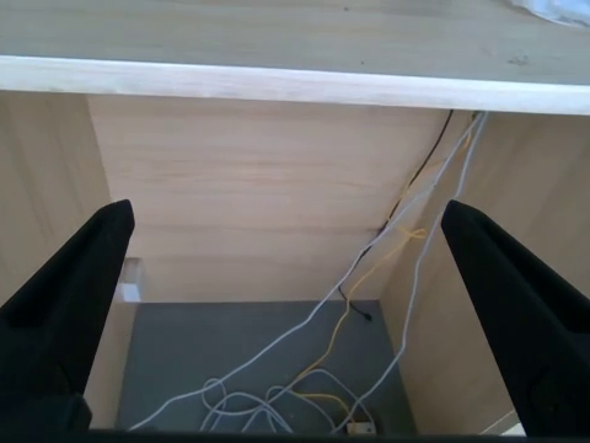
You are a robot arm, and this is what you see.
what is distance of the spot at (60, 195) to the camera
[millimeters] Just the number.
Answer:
602
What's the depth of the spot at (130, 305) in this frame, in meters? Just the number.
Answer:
1.088
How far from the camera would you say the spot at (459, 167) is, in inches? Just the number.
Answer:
35.0
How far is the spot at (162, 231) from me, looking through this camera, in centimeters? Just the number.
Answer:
96.6
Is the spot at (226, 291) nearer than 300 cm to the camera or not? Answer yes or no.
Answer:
yes
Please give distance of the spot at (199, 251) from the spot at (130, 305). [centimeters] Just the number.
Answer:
26.4
